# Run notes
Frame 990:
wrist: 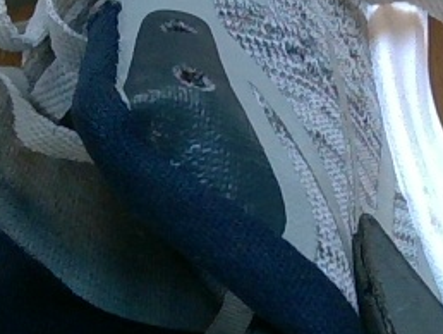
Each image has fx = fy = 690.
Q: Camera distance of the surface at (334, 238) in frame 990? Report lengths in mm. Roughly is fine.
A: 85
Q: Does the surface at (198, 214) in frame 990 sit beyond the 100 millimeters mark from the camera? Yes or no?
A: no
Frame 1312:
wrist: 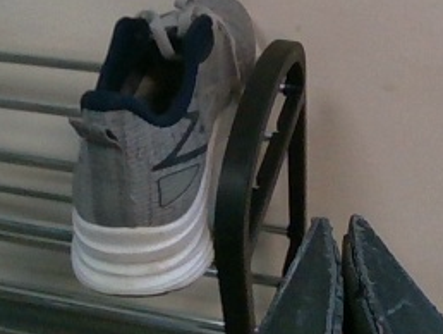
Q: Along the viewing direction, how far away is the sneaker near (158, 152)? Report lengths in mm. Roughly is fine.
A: 335
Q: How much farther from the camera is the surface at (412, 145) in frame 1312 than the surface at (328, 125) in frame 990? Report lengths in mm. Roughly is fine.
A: 475
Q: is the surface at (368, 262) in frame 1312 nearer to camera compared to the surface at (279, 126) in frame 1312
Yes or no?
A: yes
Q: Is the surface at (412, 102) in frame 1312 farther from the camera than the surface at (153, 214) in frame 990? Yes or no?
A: yes
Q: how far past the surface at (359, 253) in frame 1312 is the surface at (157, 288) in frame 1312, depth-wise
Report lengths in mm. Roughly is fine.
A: 274
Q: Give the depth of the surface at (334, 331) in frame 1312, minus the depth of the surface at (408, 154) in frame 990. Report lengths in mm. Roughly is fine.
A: -61
